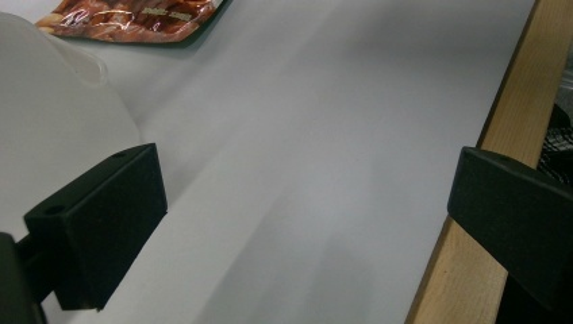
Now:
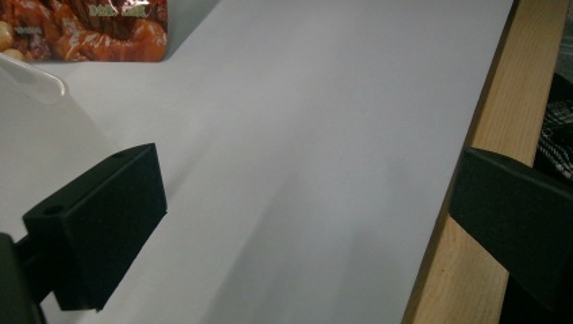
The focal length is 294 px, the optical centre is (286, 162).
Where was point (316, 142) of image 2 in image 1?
[333, 143]
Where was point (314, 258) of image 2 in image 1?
[327, 250]
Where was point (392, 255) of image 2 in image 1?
[401, 253]
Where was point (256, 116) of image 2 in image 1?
[275, 114]
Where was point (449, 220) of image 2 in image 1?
[452, 226]
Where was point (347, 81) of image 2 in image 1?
[365, 90]
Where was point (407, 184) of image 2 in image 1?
[417, 189]
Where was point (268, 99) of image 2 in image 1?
[288, 99]
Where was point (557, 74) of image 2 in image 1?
[556, 103]
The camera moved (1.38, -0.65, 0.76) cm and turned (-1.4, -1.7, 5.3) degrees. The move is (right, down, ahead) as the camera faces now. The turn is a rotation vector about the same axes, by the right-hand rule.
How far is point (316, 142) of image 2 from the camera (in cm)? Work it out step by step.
In image 1: (333, 143)
Lens distortion: small
Corrected for the turn = (333, 143) rotated by (1.4, 1.7, -5.3) degrees = (340, 131)
Shift in x = 340 − 316 = 24 px
Pixels from centre = 340 − 286 = 54 px
Depth = (focal length × move right − pixels from centre × move ahead) / shift = (294 × 1.38 − 54 × 0.76) / 24 = (405.72 − 41.04) / 24 = 364.68 / 24 = 15.2 cm
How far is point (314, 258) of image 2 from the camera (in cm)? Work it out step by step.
In image 1: (327, 250)
Lens distortion: small
Corrected for the turn = (327, 250) rotated by (1.4, 1.7, -5.3) degrees = (343, 238)
Shift in x = 343 − 314 = 29 px
Pixels from centre = 343 − 286 = 57 px
Depth = (focal length × move right − pixels from centre × move ahead) / shift = (294 × 1.38 − 57 × 0.76) / 29 = (405.72 − 43.32) / 29 = 362.4 / 29 = 12.5 cm
